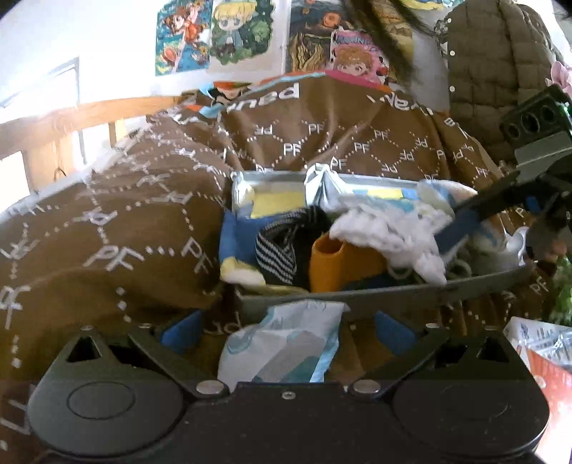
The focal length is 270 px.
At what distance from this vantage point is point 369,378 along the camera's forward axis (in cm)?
6.2

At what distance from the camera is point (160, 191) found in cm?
24.2

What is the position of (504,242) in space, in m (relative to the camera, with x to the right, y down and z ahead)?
(0.214, -0.004, 0.203)

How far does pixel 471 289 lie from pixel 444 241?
0.190 feet

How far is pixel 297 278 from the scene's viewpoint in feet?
0.717

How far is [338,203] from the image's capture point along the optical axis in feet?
0.831

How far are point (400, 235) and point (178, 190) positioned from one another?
0.211m

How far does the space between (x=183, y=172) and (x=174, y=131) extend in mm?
261

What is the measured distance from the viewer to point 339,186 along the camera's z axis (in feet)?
1.184

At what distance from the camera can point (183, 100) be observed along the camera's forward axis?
0.781 metres

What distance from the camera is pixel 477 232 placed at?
21.4cm

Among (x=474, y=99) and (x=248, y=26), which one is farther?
(x=248, y=26)

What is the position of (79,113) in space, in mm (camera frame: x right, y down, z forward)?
(-385, -245, 330)

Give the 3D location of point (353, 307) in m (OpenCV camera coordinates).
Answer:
(0.044, 0.043, 0.180)

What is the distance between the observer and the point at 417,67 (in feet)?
2.828

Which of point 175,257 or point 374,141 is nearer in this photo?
point 175,257

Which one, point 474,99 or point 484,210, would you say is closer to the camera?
point 484,210

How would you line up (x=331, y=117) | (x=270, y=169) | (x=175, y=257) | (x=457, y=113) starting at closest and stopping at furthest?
(x=175, y=257) < (x=270, y=169) < (x=331, y=117) < (x=457, y=113)

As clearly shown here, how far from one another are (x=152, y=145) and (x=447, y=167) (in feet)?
1.843

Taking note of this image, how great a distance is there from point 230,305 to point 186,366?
0.427ft

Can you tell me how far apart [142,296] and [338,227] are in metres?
0.157

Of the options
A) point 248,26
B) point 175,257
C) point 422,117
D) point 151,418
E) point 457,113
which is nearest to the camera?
point 151,418

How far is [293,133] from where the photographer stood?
1.581 feet
